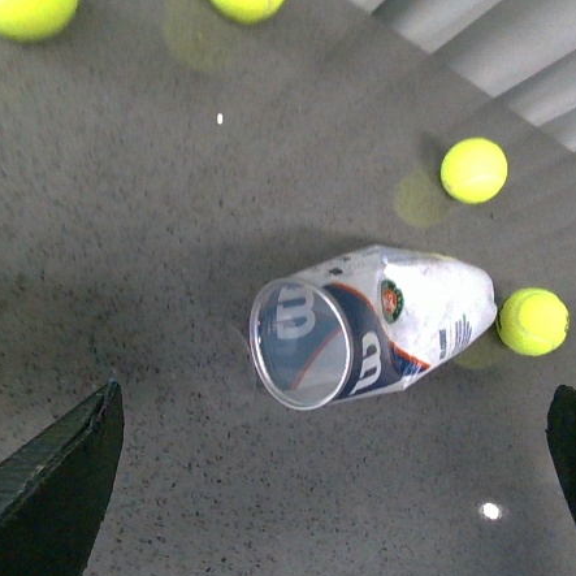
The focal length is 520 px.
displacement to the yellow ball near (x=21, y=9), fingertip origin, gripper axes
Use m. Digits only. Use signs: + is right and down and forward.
-0.140, -0.065, 0.218

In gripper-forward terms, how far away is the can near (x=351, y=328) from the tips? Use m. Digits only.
0.162

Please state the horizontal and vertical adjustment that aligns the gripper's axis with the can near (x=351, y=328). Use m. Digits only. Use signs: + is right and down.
0.029, 0.088

